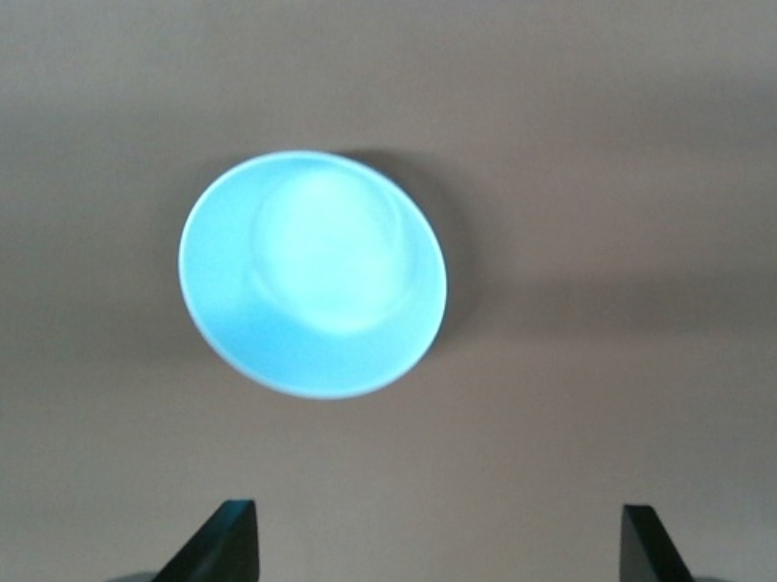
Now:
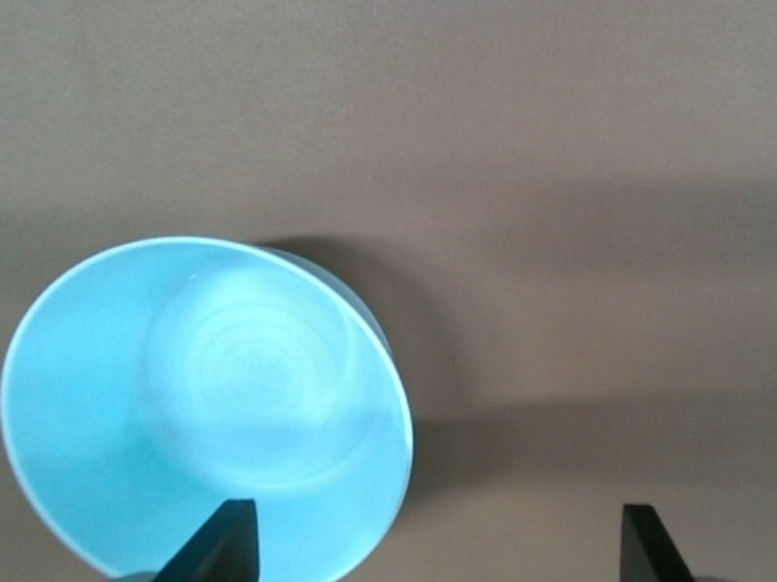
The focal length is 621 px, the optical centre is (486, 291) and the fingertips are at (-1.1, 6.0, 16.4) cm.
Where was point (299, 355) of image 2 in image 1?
[361, 234]
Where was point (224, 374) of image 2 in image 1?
[308, 247]
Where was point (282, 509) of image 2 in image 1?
[343, 344]
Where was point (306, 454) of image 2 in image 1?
[363, 304]
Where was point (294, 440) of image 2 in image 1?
[355, 294]
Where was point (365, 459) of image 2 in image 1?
[406, 309]
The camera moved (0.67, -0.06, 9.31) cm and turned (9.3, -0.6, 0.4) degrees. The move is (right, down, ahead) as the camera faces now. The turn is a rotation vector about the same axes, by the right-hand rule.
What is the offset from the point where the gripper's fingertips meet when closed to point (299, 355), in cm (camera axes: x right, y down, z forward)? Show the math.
Match in image 1: (361, 234)
Lens distortion: small
With the camera's turn undone = (361, 234) rotated by (-9.3, 0.6, -0.4) degrees = (368, 336)
Disparity in x = 368 - 299 = 69 px
Pixels from centre = 368 - 486 = -118 px
Depth = (focal length * move right - pixels from centre * move ahead) / disparity = (621 * 0.67 - (-118) * 9.31) / 69 = (416.07 - (-1098.58)) / 69 = 1514.65 / 69 = 22.0 cm
Right of the camera = (x - centre x) * depth / focal length = (299 - 486) * 22.0 / 621 = -6.6 cm
Down from the camera = (y - centre y) * depth / focal length = (355 - 291) * 22.0 / 621 = 2.3 cm
From the fingertips = (right, down, depth) - fingertips = (-6.6, 2.3, 22.0) - (-1.1, 6.0, 16.4) = (-5.5, -3.7, 5.6) cm
Would the fingertips close on that exact spot? no
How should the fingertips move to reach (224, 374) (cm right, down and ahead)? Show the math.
Match in image 1: (308, 247)
Lens distortion: small
With the camera's turn undone = (308, 247) rotated by (-9.3, 0.6, -0.4) degrees = (315, 349)
Disparity in x = 315 - 224 = 91 px
Pixels from centre = 315 - 486 = -171 px
Depth = (focal length * move right - pixels from centre * move ahead) / disparity = (621 * 0.67 - (-171) * 9.31) / 91 = (416.07 - (-1592.01)) / 91 = 2008.08 / 91 = 22.1 cm
Right of the camera = (x - centre x) * depth / focal length = (224 - 486) * 22.1 / 621 = -9.3 cm
Down from the camera = (y - centre y) * depth / focal length = (374 - 291) * 22.1 / 621 = 3.0 cm
From the fingertips = (right, down, depth) - fingertips = (-9.3, 3.0, 22.1) - (-1.1, 6.0, 16.4) = (-8.2, -3.0, 5.7) cm
Would the fingertips close on that exact spot? no
